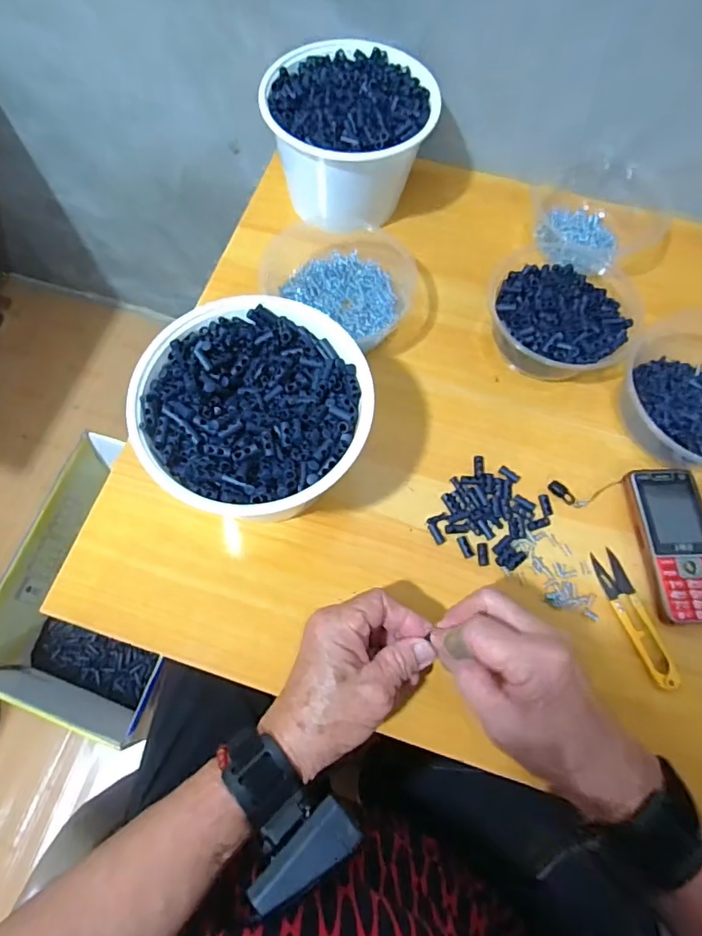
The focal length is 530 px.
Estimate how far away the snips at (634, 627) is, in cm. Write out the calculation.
Edge pixels: (605, 551), (677, 688)
Physical size: about 12.2 cm
Apparent size = sqrt((677 - 605)^2 + (688 - 551)^2) = 155 px
Depth = focal length * physical size / apparent size = 530 * 12.2 / 155 = 41.7 cm
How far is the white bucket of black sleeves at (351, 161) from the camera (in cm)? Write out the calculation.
Edge pixels: (346, 40), (346, 232)
Physical size: about 20.1 cm
Apparent size = 232 - 40 = 192 px
Depth = focal length * physical size / apparent size = 530 * 20.1 / 192 = 55.5 cm
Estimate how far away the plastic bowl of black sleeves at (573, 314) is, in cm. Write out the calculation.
Edge pixels: (490, 316), (640, 316)
Physical size: about 14.4 cm
Apparent size = 640 - 490 = 150 px
Depth = focal length * physical size / apparent size = 530 * 14.4 / 150 = 50.9 cm
